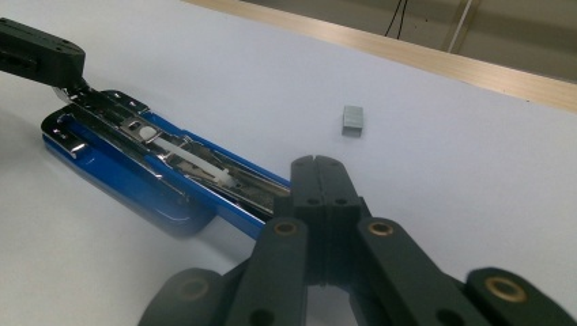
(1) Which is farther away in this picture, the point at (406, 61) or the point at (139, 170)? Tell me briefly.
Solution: The point at (406, 61).
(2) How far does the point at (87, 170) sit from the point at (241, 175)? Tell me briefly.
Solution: Roughly 9.9 centimeters in a straight line.
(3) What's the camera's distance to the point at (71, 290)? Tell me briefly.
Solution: 12.6 centimeters or so.
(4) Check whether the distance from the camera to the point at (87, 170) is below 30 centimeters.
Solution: yes
